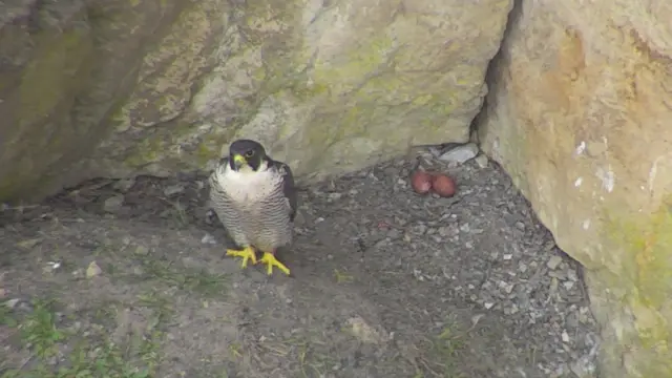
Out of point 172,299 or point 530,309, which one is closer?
point 172,299

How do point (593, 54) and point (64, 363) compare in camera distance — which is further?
point (593, 54)

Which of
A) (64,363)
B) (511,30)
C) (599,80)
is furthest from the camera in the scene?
(511,30)

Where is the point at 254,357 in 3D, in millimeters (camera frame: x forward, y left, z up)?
(2529, 267, -554)

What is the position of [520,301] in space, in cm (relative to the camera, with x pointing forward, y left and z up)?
(319, -76, -47)

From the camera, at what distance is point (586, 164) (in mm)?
2832

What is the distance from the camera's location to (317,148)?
3.41 m

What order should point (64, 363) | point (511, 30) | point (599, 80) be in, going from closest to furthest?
1. point (64, 363)
2. point (599, 80)
3. point (511, 30)

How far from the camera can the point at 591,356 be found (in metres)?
3.01

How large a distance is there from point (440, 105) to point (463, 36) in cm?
39

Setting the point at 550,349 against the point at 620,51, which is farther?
the point at 550,349

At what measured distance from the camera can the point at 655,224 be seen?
2561 millimetres

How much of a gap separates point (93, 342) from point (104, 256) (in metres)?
0.41

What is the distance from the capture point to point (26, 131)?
8.67ft

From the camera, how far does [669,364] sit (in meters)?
2.65

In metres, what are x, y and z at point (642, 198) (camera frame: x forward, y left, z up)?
(2.59, -1.03, -0.03)

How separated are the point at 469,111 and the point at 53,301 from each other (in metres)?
1.98

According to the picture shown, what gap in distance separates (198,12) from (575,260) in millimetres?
1823

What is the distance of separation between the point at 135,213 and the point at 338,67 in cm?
103

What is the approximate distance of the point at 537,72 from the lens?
308cm

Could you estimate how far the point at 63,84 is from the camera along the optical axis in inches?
105

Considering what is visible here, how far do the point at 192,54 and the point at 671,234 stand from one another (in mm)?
1852

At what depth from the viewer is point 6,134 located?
2.57m
